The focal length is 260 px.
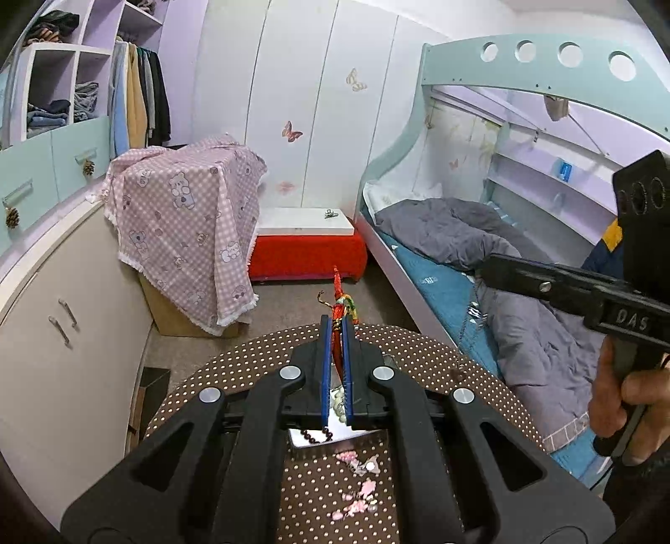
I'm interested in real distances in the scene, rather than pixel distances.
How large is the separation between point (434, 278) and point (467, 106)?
134.2cm

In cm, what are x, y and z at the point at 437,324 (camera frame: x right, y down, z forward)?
(38.7, 24.9, 91.4)

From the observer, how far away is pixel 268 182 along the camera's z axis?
150.9 centimetres

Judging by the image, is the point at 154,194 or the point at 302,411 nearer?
the point at 302,411

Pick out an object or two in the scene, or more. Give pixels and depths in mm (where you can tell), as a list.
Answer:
- red cord bracelet (337,310)
- tabletop (260,360): 339 mm

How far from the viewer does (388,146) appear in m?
1.56

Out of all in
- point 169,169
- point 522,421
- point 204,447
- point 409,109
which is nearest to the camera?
point 204,447

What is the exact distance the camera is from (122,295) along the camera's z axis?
0.75 m

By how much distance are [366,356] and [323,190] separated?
1.62m

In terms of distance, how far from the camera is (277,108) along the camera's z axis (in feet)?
4.19

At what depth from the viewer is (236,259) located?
862 millimetres

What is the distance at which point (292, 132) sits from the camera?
137.9 centimetres

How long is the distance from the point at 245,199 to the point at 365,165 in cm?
82.5

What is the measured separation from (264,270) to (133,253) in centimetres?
76.3

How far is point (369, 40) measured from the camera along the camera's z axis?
44.85 inches

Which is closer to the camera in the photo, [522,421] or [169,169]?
[522,421]

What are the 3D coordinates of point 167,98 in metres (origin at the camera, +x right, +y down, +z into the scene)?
(-0.908, -0.863, 0.968)

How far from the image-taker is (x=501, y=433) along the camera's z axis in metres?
0.04
